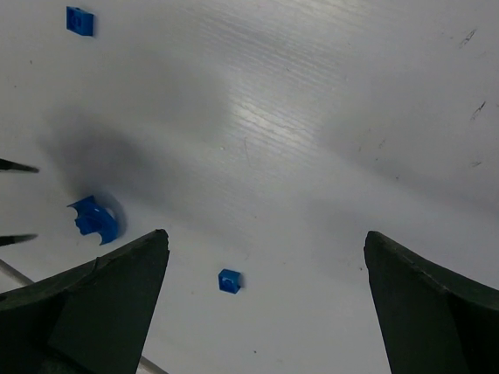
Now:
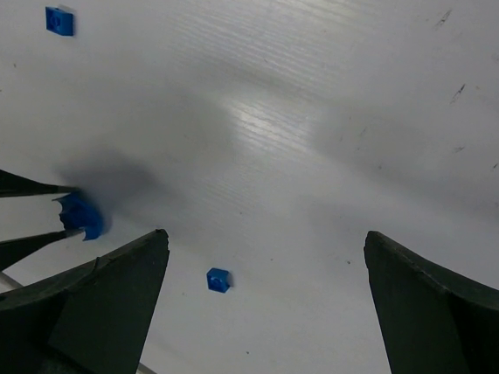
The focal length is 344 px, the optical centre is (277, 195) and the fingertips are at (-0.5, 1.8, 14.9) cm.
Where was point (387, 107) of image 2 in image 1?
[406, 120]
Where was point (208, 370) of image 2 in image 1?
[215, 368]
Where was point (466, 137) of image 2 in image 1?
[483, 152]
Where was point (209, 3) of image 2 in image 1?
[233, 10]
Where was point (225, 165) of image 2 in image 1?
[241, 170]
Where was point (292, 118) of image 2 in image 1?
[311, 126]
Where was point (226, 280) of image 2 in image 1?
[237, 282]
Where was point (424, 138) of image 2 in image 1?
[441, 150]
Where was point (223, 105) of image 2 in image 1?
[241, 110]
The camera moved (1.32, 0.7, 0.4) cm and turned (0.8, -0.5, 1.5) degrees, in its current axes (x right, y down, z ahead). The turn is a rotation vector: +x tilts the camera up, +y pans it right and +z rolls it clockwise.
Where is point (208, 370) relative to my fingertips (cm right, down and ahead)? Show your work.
Match in image 1: (215, 368)
Lens distortion: small
Without the rotation = (215, 368) rotated by (-0.8, 0.5, -1.5) degrees = (222, 375)
Shift in x = 222 - 208 = 14 px
Pixels from centre = 222 - 277 = -55 px
Depth = (focal length * move right - pixels from centre * move ahead) / shift = (344 * 1.32 - (-55) * 0.4) / 14 = (454.08 - (-22)) / 14 = 476.08 / 14 = 34.0 cm
Right of the camera ~ -6.9 cm
Down from the camera ~ 17.5 cm
From the fingertips = (right, down, depth) - fingertips = (-6.9, 17.5, 34.0) - (-0.5, 1.8, 14.9) = (-6.4, 15.7, 19.1) cm
If I closed now, would that point be between the fingertips? no
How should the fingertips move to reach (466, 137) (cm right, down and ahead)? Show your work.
Match in image 1: (483, 152)
Lens distortion: small
Without the rotation = (483, 152) rotated by (-0.8, 0.5, -1.5) degrees = (486, 151)
Shift in x = 486 - 466 = 20 px
Pixels from centre = 486 - 277 = 209 px
Depth = (focal length * move right - pixels from centre * move ahead) / shift = (344 * 1.32 - 209 * 0.4) / 20 = (454.08 - 83.6) / 20 = 370.48 / 20 = 18.5 cm
Right of the camera ~ 10.3 cm
Down from the camera ~ -3.2 cm
From the fingertips = (right, down, depth) - fingertips = (10.3, -3.2, 18.5) - (-0.5, 1.8, 14.9) = (10.8, -5.0, 3.6) cm
If I closed now, would that point be between the fingertips? no
